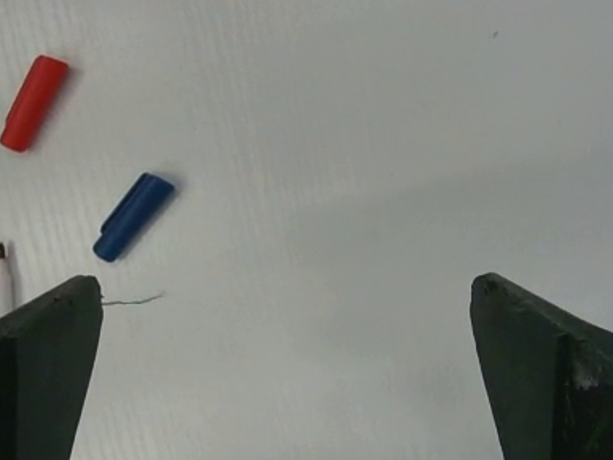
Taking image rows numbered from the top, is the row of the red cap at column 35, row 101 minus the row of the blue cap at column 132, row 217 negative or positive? Negative.
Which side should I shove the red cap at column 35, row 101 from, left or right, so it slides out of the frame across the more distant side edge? Left.
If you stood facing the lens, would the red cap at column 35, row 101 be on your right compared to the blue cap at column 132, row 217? Yes.
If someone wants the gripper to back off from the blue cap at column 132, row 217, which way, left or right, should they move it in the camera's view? Right.
